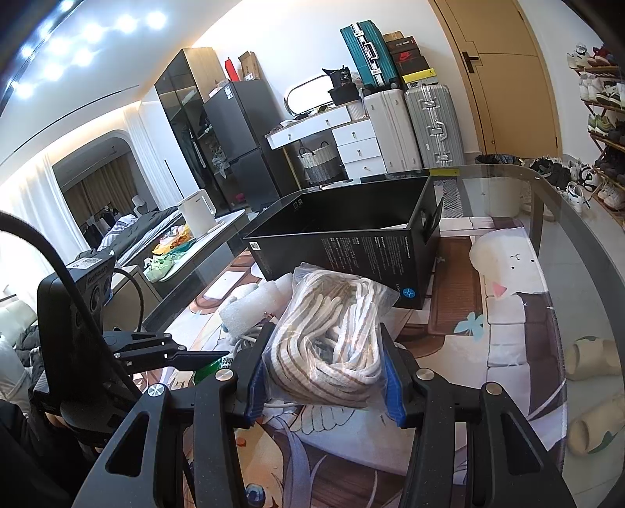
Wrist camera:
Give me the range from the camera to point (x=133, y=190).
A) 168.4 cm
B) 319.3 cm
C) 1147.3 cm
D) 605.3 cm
B
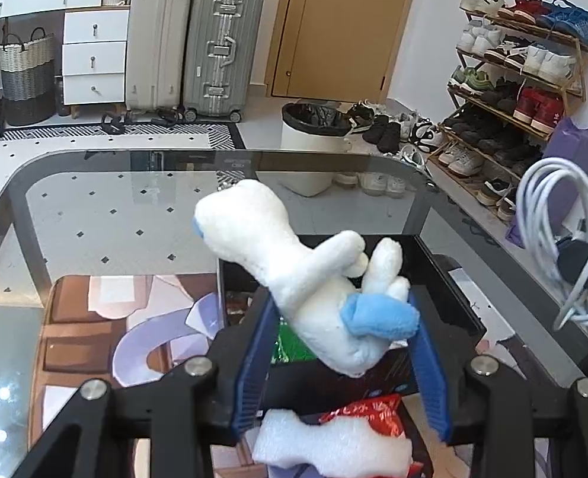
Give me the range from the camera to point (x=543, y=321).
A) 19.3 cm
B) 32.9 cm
B
